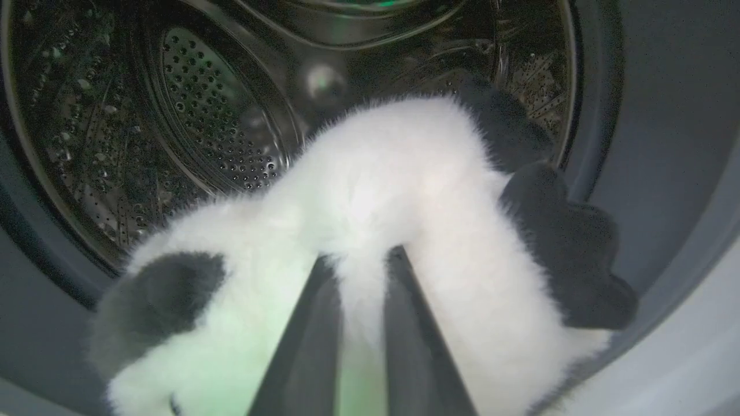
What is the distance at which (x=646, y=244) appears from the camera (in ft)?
0.370

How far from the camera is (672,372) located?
0.150 m

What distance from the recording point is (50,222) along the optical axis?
0.155 meters

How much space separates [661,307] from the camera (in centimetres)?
11.3

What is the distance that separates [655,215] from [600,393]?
0.401 feet

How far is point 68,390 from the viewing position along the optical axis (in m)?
0.132

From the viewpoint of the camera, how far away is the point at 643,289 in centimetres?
11.4

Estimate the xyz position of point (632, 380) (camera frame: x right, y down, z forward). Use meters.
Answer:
(0.154, 0.103, 0.153)

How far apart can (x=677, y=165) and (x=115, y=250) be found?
31.0 centimetres

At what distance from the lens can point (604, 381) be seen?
154 millimetres

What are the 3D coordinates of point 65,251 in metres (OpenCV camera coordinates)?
(-0.178, 0.029, 0.159)

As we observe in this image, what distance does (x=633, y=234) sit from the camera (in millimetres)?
118

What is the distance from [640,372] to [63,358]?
1.016 feet
